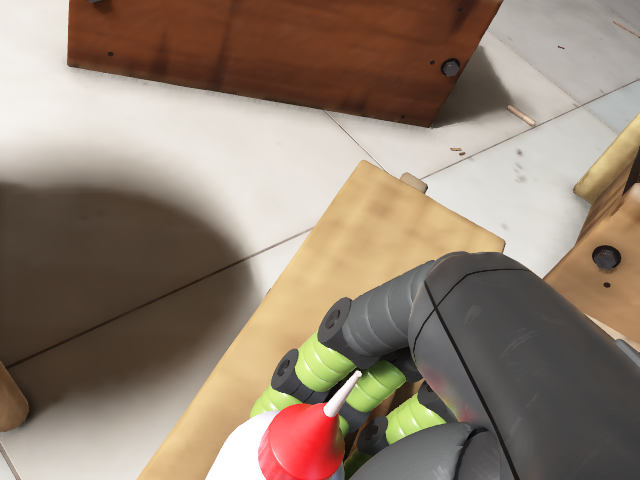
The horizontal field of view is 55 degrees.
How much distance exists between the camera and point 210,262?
578 millimetres

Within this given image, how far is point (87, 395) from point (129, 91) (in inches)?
14.79

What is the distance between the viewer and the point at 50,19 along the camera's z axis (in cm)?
73.8

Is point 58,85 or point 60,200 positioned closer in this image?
point 60,200

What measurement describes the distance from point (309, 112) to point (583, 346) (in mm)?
712

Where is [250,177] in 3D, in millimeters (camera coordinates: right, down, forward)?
(-76, -69, 672)

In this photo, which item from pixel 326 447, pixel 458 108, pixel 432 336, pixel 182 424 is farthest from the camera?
pixel 458 108

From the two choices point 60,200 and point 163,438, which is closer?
point 163,438

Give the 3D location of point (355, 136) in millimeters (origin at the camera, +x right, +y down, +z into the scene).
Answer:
(45, -133, 784)

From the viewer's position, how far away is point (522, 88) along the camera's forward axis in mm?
1026

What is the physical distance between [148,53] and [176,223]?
22.5 centimetres

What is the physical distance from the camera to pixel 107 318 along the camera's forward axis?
0.506 metres

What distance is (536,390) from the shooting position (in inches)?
3.61

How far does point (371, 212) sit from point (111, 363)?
26.5 cm

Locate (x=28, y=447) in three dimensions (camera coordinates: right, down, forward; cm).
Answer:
(-20.2, 14.4, 42.4)

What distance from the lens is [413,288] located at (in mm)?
148

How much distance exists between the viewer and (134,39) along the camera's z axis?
67.8 centimetres

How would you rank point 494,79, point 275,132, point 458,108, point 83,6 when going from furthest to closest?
point 494,79
point 458,108
point 275,132
point 83,6

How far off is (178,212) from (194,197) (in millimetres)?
28

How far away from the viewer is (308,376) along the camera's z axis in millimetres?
182

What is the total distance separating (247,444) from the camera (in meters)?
0.165

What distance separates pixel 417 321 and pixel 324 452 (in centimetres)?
4.4

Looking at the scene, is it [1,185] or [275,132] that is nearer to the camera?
[1,185]
